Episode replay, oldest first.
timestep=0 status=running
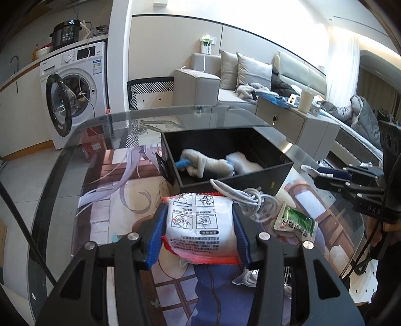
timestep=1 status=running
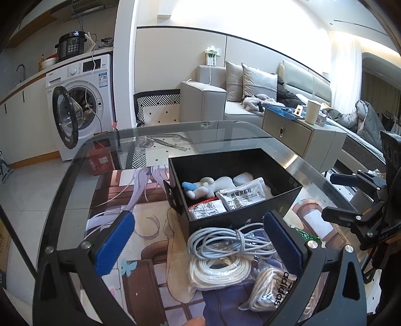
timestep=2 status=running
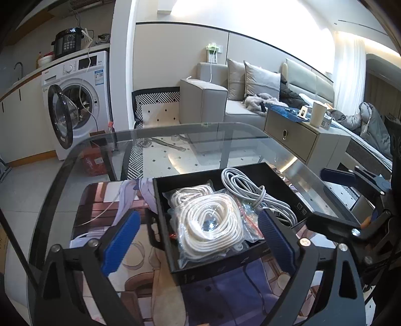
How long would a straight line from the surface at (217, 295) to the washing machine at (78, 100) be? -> 51.6 inches
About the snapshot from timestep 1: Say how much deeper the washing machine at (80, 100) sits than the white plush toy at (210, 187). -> 23.4 inches
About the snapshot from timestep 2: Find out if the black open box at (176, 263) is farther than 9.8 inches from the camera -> no
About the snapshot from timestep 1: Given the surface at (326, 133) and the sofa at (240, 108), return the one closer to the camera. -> the surface at (326, 133)
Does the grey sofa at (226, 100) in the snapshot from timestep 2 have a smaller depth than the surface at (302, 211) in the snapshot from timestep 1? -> no
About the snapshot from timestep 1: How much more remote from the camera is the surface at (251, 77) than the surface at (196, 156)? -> 42.2 inches
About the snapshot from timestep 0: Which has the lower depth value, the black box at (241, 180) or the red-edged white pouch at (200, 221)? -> the red-edged white pouch
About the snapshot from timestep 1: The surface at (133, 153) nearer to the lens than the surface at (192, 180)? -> no
